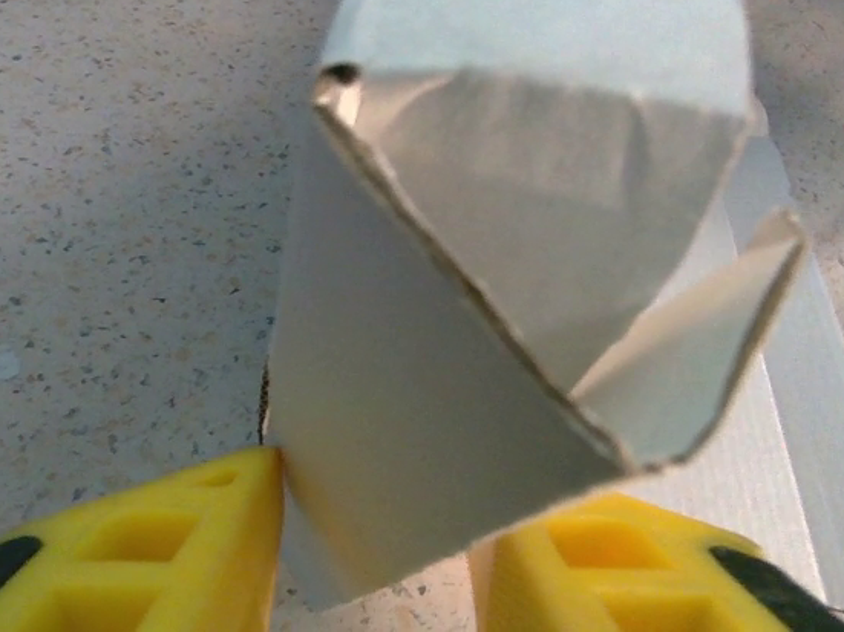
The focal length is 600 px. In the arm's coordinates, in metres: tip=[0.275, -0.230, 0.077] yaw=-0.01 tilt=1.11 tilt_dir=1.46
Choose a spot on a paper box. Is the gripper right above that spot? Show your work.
Paper box: pixel (526, 141)
Going straight down, the gripper lands at: (372, 482)
Error right in the picture ≈ -0.002 m
Error up in the picture ≈ 0.006 m
Picture right, in the arm's axes = (cos(yaw), sin(yaw)) = (cos(-0.01), sin(-0.01)) = (1.000, -0.010)
Picture up, in the arm's axes = (-sin(yaw), cos(yaw)) = (0.010, 1.000)
Move = error right * picture right + error up * picture up = -0.002 * (1.000, -0.010) + 0.006 * (0.010, 1.000) = (-0.002, 0.006) m
Goal = tip + move = (0.275, -0.230) + (-0.002, 0.006) = (0.273, -0.224) m
Distance to move = sqrt((-0.002)^2 + 0.006^2) = 0.006 m
Lined up (within 0.02 m)? 0.006 < 0.02, so yes
